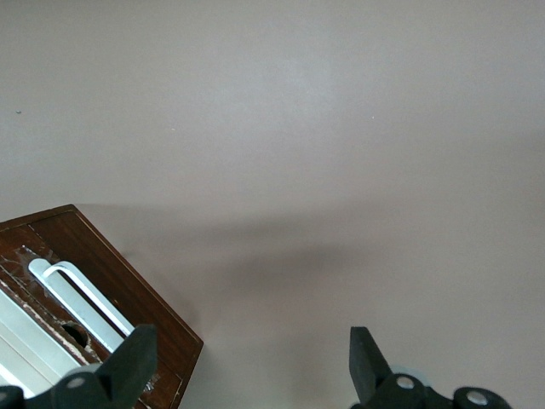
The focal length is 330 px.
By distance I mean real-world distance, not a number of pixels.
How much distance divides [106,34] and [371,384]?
0.608 meters

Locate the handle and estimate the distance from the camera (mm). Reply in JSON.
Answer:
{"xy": [84, 302], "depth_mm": 444}

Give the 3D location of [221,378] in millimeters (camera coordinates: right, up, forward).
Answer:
(-106, -338, 656)

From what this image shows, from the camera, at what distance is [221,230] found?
1.934 ft

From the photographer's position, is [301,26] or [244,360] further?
[244,360]

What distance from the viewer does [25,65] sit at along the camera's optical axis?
533 millimetres

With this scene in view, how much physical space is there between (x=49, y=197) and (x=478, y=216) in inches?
29.60

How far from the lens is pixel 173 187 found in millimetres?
573

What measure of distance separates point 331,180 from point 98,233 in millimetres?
425

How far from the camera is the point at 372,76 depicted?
0.523 m

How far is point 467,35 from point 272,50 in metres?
0.301

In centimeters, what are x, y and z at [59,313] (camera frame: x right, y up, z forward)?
(-27.4, -13.3, 41.6)

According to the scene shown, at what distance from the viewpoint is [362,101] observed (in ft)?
1.747

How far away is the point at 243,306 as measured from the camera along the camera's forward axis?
2.035ft

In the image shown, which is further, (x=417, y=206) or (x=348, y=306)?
(x=348, y=306)

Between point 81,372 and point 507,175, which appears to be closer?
point 81,372

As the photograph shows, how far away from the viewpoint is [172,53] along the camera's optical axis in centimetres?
52.4

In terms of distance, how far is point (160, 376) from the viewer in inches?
19.01
